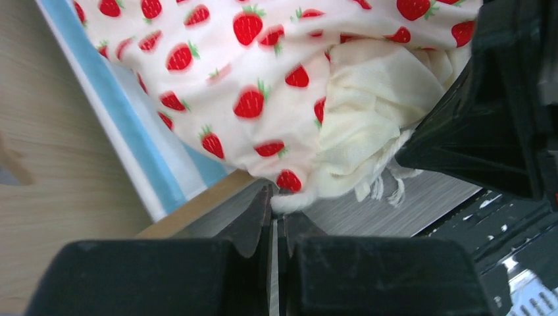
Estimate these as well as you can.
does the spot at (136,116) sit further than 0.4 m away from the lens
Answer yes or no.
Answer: No
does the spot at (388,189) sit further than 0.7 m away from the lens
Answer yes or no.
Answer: No
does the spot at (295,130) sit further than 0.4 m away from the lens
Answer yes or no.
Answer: No
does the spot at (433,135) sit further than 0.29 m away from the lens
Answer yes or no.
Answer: No
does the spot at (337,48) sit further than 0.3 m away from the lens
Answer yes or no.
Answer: No
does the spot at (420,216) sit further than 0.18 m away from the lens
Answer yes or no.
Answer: Yes
